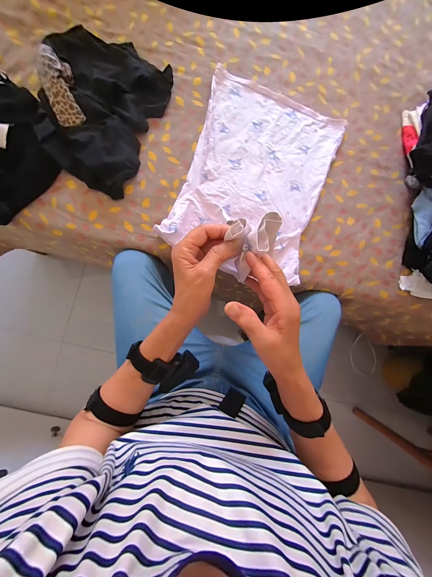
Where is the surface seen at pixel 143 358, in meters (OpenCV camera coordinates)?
(-0.097, 0.093, 0.275)

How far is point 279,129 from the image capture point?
0.542 m

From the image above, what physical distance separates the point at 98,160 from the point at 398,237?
75.1 cm

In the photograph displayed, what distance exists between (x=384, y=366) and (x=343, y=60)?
1217mm

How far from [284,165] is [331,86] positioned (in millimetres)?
275

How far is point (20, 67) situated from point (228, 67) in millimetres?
503

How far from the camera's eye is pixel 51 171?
483 mm

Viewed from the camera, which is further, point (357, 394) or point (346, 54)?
point (357, 394)

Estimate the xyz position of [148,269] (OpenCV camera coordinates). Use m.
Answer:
(-0.162, -0.045, 0.491)

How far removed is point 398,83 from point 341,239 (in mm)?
480

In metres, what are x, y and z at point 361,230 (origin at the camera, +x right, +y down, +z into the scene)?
(0.381, -0.150, 0.537)

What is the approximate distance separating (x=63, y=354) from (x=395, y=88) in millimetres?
1508

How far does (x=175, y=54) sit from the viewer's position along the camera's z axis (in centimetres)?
53.8

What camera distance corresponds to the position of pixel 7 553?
118 mm

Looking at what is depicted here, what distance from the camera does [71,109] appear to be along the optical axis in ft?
1.525

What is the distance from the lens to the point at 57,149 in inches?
18.30

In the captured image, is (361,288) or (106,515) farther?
(361,288)

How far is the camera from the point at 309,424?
0.253 metres

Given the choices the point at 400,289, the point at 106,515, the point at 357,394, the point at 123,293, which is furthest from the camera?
the point at 357,394

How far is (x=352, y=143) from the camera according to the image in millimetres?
553

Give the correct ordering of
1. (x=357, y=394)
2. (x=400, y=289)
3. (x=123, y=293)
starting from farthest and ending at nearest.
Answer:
1. (x=357, y=394)
2. (x=400, y=289)
3. (x=123, y=293)

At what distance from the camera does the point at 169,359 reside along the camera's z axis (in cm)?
28.9

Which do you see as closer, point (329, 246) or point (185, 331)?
point (185, 331)
